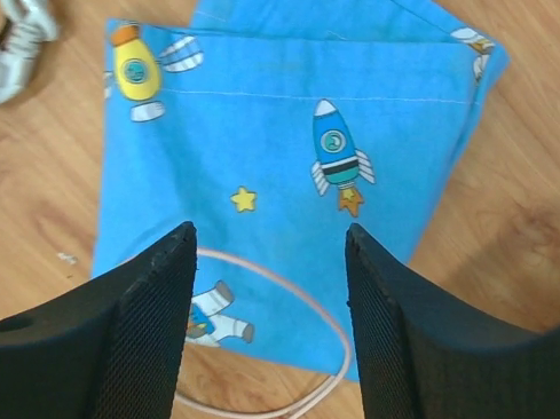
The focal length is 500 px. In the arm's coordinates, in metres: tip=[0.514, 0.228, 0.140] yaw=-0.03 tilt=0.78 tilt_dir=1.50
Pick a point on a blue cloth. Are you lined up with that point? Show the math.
Blue cloth: pixel (292, 109)
Where the gripper would land if lowered straight down: (269, 193)
Gap right in the picture ≈ 0.011 m
Gap up in the picture ≈ 0.040 m
Picture right, in the arm's axes = (cos(yaw), sin(yaw)) = (cos(-0.03), sin(-0.03)) = (1.000, -0.030)
Picture up, in the arm's axes = (-sin(yaw), cos(yaw)) = (0.030, 1.000)
Move = gap right × picture right + gap up × picture up = 0.011 × (1.000, -0.030) + 0.040 × (0.030, 1.000) = (0.012, 0.040) m
Goal = tip + move = (0.514, 0.228) + (0.012, 0.040) = (0.526, 0.268) m
Length of the move = √(0.012² + 0.040²) = 0.042 m
Lined up (within 0.02 m)? 0.042 ≥ 0.02, so no
